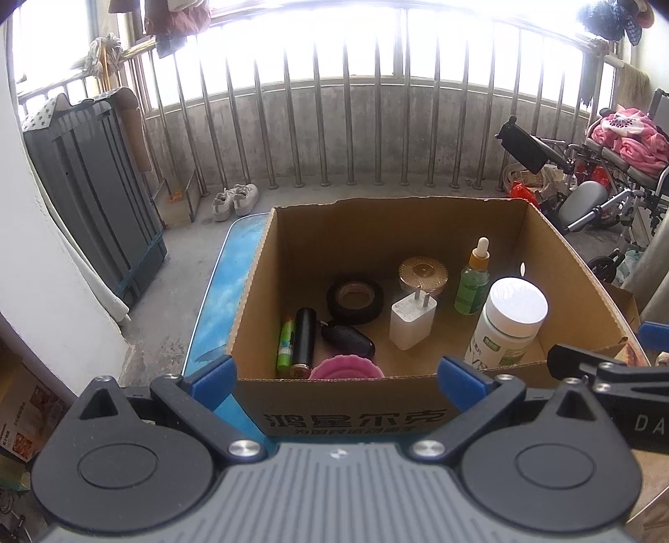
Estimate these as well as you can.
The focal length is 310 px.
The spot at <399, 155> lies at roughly 161.4 cm from the camera.
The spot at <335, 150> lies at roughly 162.6 cm from the camera.
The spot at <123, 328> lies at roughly 100.4 cm from the camera.
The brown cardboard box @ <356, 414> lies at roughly 21.7 cm from the camera.
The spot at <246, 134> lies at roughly 157.1 cm from the camera.
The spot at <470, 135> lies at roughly 146.4 cm from the camera.
